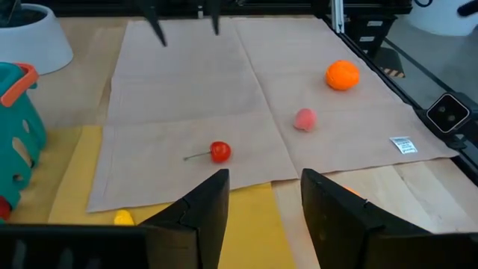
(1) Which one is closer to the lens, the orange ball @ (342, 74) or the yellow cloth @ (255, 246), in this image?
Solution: The yellow cloth
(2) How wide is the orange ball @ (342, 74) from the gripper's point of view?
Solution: Approx. 1.9 inches
